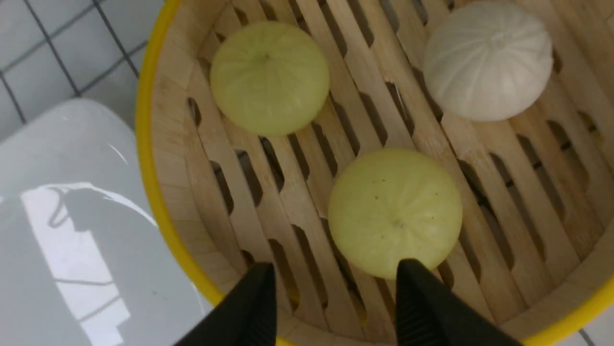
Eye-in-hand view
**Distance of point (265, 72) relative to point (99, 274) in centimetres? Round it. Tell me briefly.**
Approximately 16 centimetres.

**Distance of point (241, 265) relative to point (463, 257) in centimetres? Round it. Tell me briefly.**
Approximately 10 centimetres.

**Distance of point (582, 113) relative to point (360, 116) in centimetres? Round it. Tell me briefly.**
Approximately 10 centimetres.

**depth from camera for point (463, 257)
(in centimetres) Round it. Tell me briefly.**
20 centimetres or so.

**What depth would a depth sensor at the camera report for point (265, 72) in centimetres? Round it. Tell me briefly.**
Estimated at 19 centimetres.

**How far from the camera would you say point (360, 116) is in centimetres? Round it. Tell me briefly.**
22 centimetres or so.

